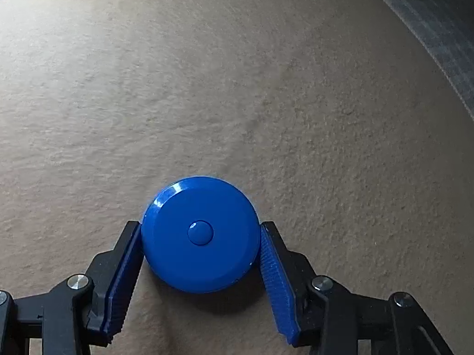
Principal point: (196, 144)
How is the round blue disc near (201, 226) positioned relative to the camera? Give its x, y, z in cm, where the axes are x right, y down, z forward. (0.1, 2.9, 11.2)
